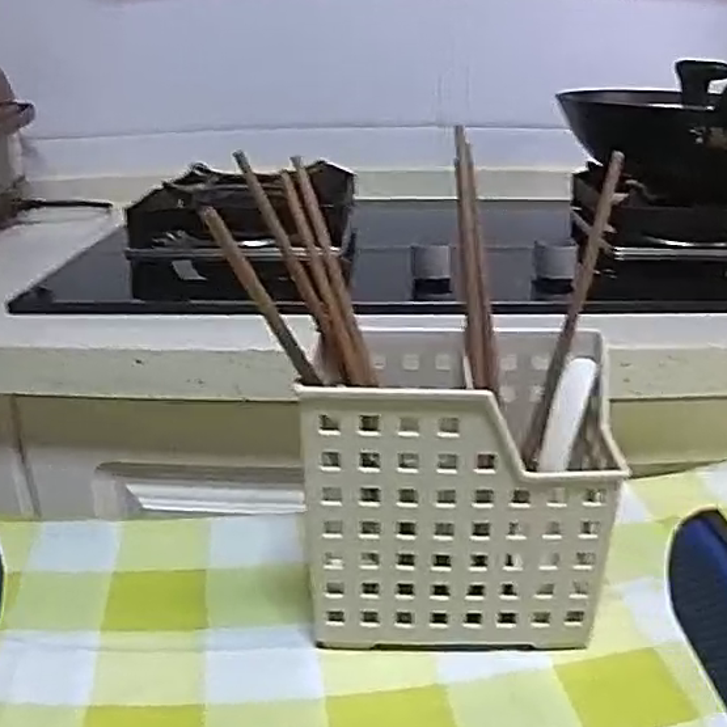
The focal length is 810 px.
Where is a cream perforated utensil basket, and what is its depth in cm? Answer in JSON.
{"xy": [430, 536], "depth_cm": 35.6}
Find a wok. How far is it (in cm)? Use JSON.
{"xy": [692, 146], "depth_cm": 68.4}
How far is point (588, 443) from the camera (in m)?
0.387
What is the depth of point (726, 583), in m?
0.086
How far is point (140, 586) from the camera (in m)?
0.437
